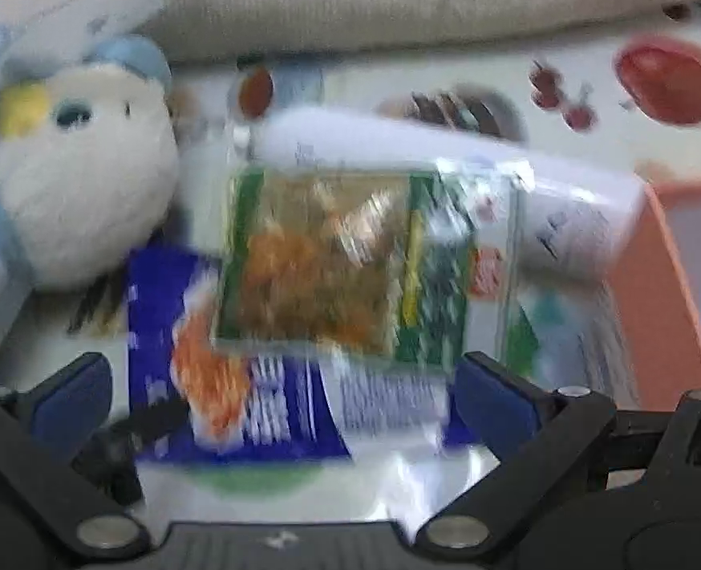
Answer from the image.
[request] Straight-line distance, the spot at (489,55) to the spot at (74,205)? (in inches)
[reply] approx. 11.6 in
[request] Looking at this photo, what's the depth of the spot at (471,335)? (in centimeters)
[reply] approx. 27.3 cm
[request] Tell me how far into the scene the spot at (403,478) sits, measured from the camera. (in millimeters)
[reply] approx. 265 mm
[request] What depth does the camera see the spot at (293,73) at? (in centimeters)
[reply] approx. 40.3 cm
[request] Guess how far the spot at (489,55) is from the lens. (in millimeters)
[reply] approx. 393 mm
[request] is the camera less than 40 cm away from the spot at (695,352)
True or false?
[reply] true
